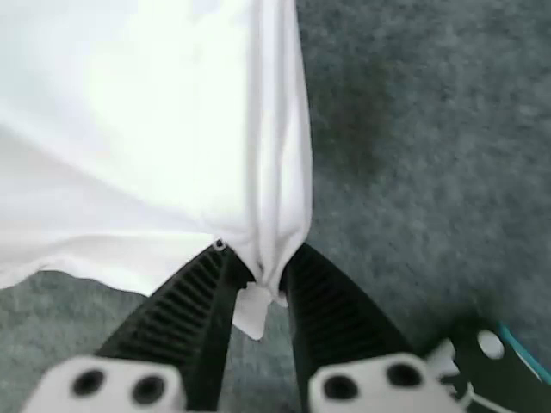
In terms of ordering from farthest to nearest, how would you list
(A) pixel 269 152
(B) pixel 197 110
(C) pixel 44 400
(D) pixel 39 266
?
(D) pixel 39 266 > (B) pixel 197 110 > (A) pixel 269 152 > (C) pixel 44 400

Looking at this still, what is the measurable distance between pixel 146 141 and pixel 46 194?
0.053 m

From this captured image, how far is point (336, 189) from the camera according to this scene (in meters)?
0.188

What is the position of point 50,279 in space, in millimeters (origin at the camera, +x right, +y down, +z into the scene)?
(-115, 41, 205)

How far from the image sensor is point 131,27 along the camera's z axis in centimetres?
15.9

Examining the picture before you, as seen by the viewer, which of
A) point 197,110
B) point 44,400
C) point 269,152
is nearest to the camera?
point 44,400

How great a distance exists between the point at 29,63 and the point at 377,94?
0.148m

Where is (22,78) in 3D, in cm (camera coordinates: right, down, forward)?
(-10.4, -5.1, 16.4)

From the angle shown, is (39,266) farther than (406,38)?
Yes

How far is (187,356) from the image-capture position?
8.2 centimetres

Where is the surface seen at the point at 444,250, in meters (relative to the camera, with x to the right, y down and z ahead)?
(0.088, 0.025, 0.199)

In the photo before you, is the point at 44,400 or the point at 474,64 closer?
the point at 44,400

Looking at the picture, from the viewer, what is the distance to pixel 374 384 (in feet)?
0.236

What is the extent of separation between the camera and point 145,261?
182 millimetres

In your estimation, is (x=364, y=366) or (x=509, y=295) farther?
(x=509, y=295)

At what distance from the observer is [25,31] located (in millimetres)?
159

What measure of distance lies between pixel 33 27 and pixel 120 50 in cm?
3.6

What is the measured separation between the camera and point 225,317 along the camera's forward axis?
105mm

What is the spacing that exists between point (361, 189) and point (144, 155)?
0.101 metres

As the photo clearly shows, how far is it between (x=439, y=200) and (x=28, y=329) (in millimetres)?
227

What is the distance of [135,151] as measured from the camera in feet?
0.563

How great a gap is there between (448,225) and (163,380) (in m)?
0.164

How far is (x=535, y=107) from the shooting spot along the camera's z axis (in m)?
0.175
